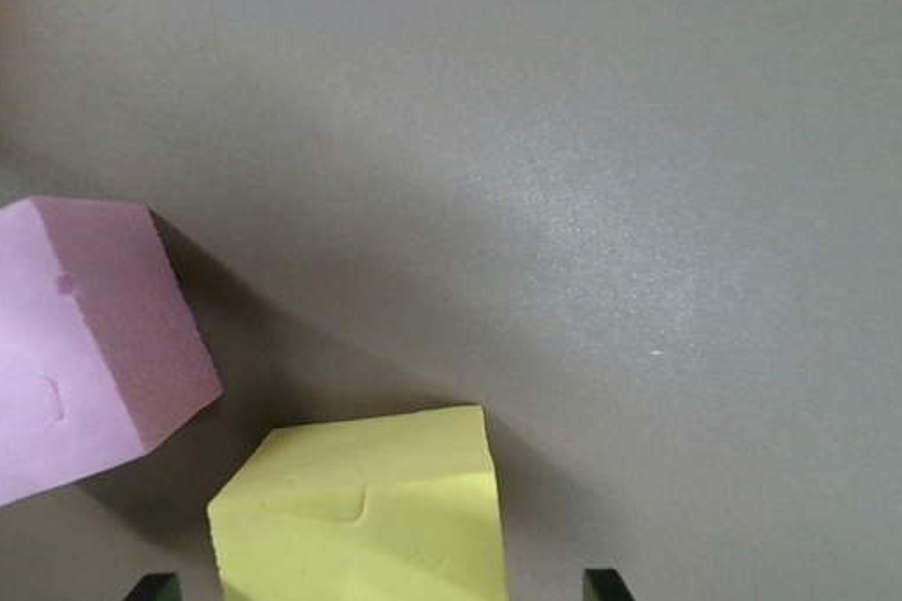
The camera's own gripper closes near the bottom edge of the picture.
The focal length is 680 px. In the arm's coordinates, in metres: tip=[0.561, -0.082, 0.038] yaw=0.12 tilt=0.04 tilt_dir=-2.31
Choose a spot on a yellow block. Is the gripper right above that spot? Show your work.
Yellow block: at (360, 536)
Going straight down, the gripper lands at: (383, 580)
Error right in the picture ≈ -0.004 m
Error up in the picture ≈ 0.019 m
Picture right, in the arm's axes = (cos(yaw), sin(yaw)) = (cos(0.12), sin(0.12)) = (0.993, 0.120)
Picture up, in the arm's axes = (-sin(yaw), cos(yaw)) = (-0.120, 0.993)
Move = error right · picture right + error up · picture up = -0.004 · (0.993, 0.120) + 0.019 · (-0.120, 0.993) = (-0.006, 0.018) m
Goal = tip + move = (0.561, -0.082) + (-0.006, 0.018) = (0.555, -0.064) m
Distance to move = √((-0.006)² + 0.018²) = 0.019 m
Lined up (within 0.02 m)? 0.019 < 0.02, so yes
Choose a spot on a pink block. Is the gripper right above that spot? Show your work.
Pink block: at (34, 356)
Going straight down, the gripper lands at: (383, 580)
Error right in the picture ≈ -0.072 m
Error up in the picture ≈ 0.058 m
Picture right, in the arm's axes = (cos(yaw), sin(yaw)) = (cos(0.12), sin(0.12)) = (0.993, 0.120)
Picture up, in the arm's axes = (-sin(yaw), cos(yaw)) = (-0.120, 0.993)
Move = error right · picture right + error up · picture up = -0.072 · (0.993, 0.120) + 0.058 · (-0.120, 0.993) = (-0.078, 0.049) m
Goal = tip + move = (0.561, -0.082) + (-0.078, 0.049) = (0.483, -0.033) m
Distance to move = √((-0.078)² + 0.049²) = 0.092 m
Lined up (within 0.02 m)? 0.092 ≥ 0.02, so no
